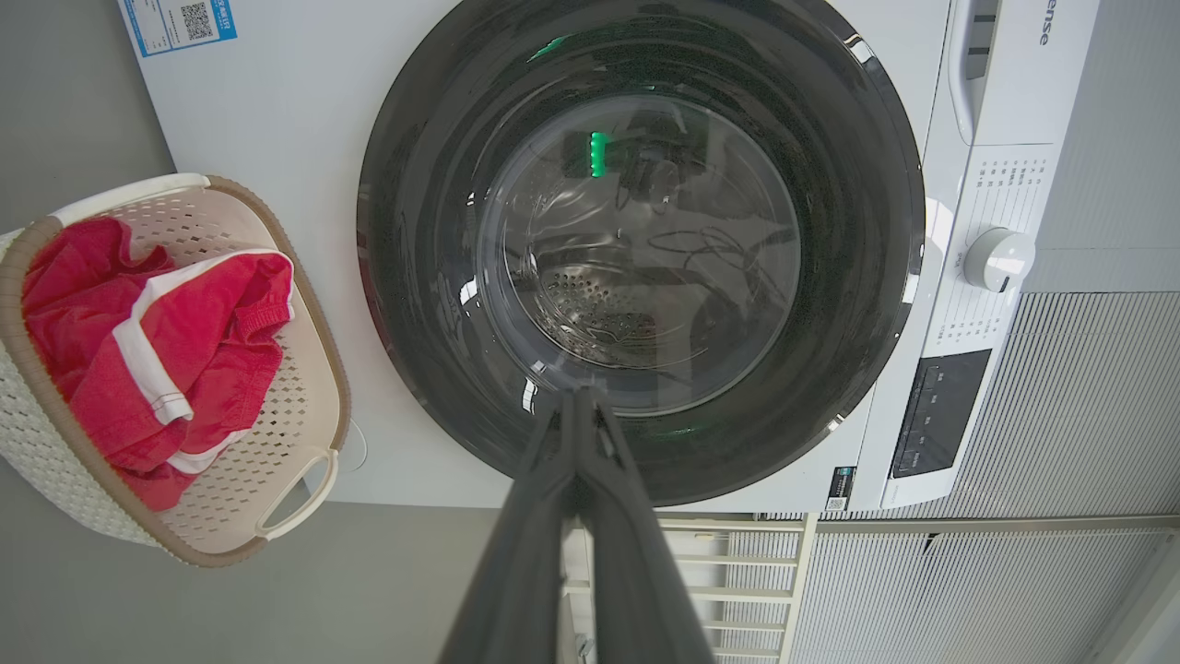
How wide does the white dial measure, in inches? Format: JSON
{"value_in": 2.2}
